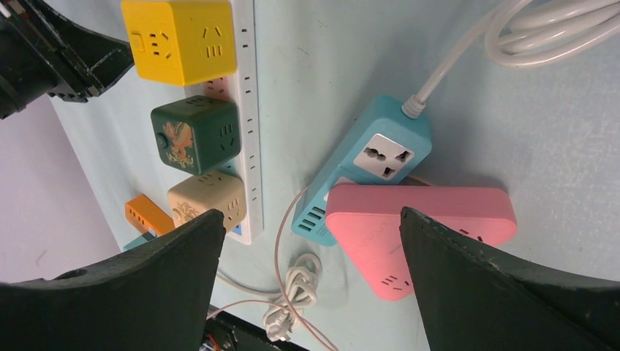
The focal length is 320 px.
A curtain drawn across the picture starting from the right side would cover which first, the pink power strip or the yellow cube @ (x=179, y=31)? The pink power strip.
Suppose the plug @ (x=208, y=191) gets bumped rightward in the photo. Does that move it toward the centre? Yes.
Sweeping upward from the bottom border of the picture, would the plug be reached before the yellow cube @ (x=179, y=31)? Yes.
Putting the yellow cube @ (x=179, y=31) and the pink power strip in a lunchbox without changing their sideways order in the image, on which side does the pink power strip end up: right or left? Right.
